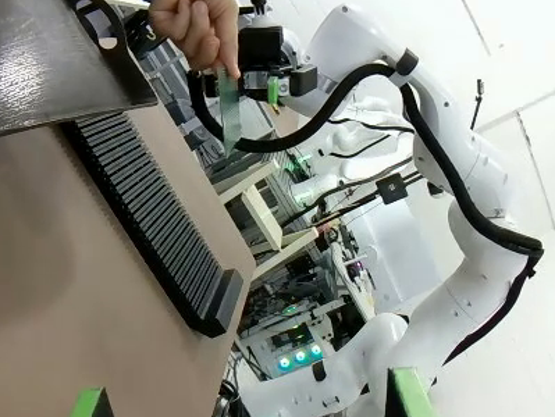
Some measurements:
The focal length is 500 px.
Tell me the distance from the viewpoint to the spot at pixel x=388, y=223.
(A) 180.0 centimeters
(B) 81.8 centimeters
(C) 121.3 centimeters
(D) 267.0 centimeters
D
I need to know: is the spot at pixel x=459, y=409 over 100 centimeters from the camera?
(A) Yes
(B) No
A
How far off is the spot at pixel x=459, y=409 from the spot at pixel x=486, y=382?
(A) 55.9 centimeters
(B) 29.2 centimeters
B
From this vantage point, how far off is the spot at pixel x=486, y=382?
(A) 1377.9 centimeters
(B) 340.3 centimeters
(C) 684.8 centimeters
B
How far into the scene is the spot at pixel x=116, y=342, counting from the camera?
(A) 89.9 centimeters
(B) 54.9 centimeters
B
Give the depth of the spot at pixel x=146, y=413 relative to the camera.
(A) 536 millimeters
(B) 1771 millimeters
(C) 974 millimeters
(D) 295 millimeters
A
